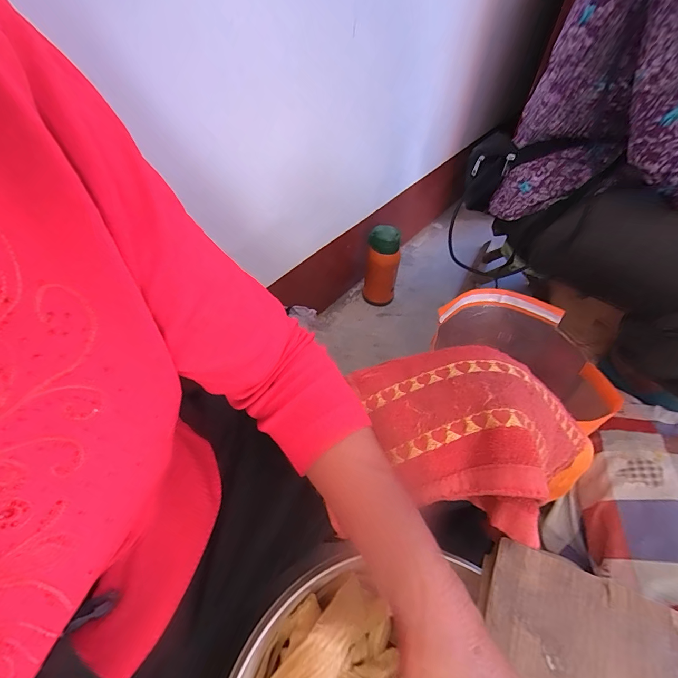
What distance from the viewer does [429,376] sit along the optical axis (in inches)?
12.58

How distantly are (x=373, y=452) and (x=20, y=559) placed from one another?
0.656 ft

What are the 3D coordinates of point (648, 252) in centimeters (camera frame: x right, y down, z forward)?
(40.8, -11.4, 48.2)

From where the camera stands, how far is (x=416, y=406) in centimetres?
31.0

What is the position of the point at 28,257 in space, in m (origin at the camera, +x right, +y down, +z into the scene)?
(-0.125, -0.033, 0.148)

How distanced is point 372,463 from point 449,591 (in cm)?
8.2

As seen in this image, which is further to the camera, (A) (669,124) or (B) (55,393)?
(A) (669,124)

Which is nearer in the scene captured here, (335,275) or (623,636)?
(623,636)

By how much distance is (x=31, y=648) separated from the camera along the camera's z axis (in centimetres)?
18.6

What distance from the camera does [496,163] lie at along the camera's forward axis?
0.670 m

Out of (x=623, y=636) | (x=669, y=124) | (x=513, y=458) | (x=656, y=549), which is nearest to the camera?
(x=513, y=458)

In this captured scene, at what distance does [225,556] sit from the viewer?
0.351m

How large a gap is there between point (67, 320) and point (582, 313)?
90.2 cm

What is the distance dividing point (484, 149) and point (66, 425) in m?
0.812

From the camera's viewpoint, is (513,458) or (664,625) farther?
(664,625)

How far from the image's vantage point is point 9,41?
0.126 meters

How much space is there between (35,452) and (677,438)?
759 millimetres

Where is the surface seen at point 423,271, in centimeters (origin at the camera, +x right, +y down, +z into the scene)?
(24.2, -19.4, 105.6)

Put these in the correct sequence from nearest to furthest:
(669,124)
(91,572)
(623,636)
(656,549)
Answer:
(91,572)
(623,636)
(669,124)
(656,549)

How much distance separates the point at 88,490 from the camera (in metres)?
0.203

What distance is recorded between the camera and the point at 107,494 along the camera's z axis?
8.42 inches

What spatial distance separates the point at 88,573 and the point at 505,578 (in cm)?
31.5

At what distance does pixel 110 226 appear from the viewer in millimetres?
160
